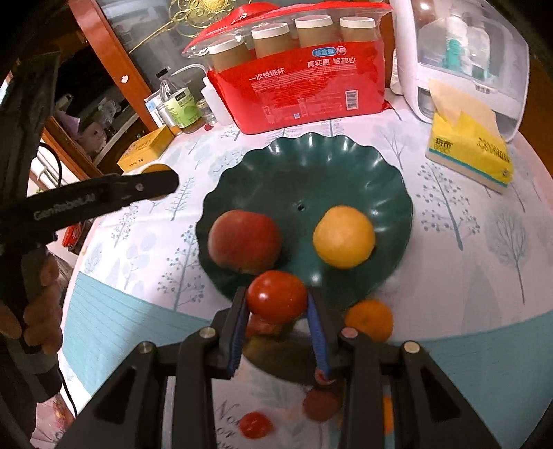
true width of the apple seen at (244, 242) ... 6.6 cm
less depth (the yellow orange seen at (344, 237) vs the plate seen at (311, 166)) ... The yellow orange
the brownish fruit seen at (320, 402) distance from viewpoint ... 11.7 cm
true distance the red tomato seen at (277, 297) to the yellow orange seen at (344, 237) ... 8.2 cm
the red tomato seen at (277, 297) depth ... 10.3 cm
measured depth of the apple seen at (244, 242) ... 16.9 cm
